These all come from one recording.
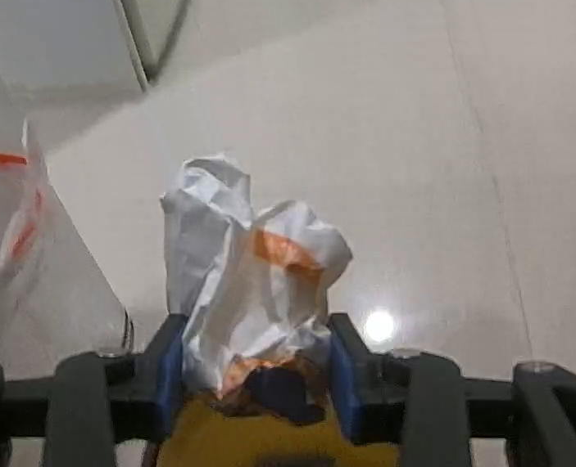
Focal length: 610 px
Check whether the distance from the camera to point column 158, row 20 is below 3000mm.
yes
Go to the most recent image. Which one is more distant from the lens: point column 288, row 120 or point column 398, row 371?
point column 288, row 120
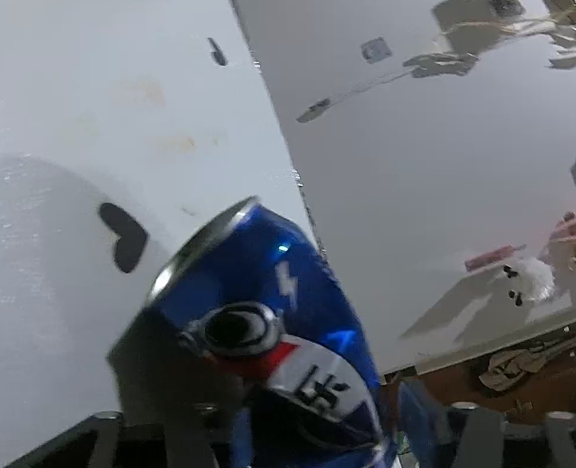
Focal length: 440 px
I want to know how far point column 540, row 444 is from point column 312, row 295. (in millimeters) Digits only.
75
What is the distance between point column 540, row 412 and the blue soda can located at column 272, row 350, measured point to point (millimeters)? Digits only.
3233
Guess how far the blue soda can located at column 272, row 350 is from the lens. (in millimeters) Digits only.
116
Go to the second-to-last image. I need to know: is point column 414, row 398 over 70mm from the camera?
yes
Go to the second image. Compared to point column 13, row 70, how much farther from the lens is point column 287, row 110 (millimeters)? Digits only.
839
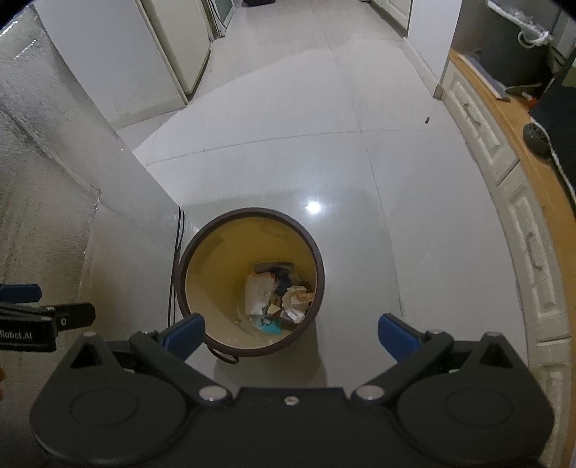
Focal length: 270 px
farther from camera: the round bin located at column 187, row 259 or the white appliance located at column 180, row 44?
white appliance
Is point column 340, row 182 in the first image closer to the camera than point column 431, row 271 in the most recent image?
no
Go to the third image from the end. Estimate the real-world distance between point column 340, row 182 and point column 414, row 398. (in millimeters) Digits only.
968
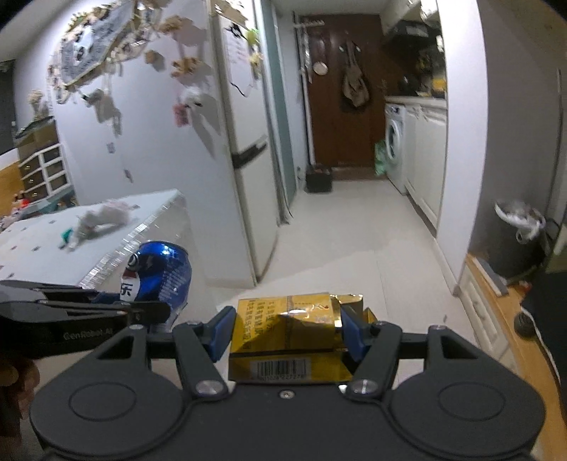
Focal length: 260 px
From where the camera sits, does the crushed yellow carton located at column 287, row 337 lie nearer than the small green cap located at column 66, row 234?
yes
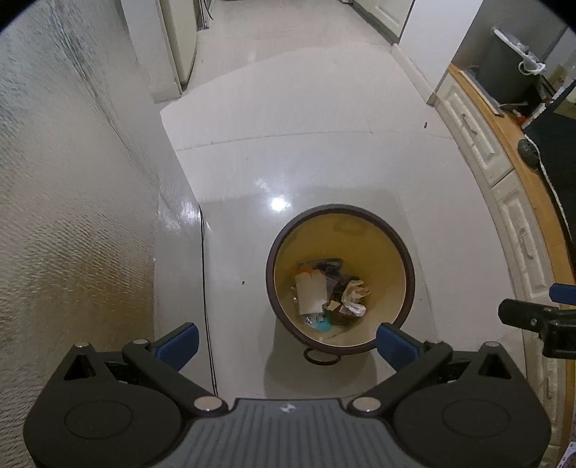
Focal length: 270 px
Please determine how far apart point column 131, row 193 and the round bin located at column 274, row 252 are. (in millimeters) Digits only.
232
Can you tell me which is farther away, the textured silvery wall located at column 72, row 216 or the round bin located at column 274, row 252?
round bin
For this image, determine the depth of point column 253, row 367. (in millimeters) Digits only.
608
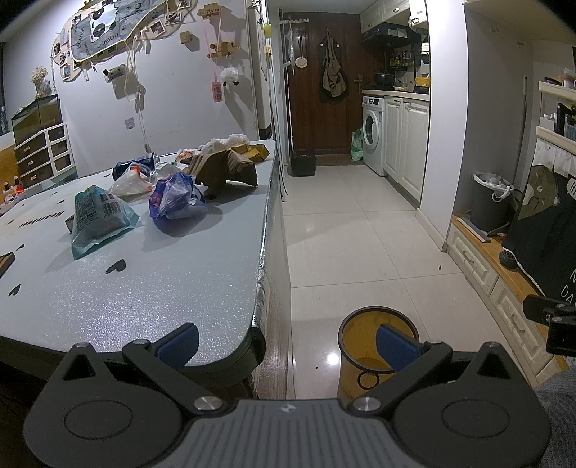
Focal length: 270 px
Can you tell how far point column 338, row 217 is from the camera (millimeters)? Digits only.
1884
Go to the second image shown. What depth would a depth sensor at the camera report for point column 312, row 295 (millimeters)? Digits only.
127
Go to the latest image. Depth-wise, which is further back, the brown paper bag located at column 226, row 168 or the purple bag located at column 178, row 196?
brown paper bag
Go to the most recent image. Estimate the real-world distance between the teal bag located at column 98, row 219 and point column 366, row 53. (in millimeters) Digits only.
3477
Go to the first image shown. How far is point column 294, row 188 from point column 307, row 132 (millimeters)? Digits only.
141
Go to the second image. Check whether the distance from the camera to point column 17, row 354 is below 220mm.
yes
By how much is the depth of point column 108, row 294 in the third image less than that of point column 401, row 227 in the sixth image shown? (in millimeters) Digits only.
1326
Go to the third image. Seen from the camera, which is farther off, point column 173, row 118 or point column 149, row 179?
point column 173, row 118
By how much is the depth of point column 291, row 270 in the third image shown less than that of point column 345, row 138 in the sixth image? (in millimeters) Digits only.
2445
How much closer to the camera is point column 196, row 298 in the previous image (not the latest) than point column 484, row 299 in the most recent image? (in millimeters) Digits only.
556
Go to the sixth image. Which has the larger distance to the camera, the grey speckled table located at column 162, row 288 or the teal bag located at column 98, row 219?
teal bag
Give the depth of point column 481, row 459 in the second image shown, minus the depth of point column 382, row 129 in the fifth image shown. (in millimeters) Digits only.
-780
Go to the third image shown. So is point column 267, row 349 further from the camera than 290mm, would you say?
yes
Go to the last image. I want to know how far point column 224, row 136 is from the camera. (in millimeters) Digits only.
1172
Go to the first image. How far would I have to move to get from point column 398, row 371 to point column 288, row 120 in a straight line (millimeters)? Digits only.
1082
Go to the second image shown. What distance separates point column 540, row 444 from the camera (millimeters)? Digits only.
76
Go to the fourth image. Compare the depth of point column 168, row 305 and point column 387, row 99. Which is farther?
point column 387, row 99
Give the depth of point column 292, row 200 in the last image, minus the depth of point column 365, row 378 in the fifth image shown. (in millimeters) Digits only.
1557
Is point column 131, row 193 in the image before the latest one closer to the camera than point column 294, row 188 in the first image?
yes
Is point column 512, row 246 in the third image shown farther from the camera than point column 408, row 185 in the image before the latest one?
no
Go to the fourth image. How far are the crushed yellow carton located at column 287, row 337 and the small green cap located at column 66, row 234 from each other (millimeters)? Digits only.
568
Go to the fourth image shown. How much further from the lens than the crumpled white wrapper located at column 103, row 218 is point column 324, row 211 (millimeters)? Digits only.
1719
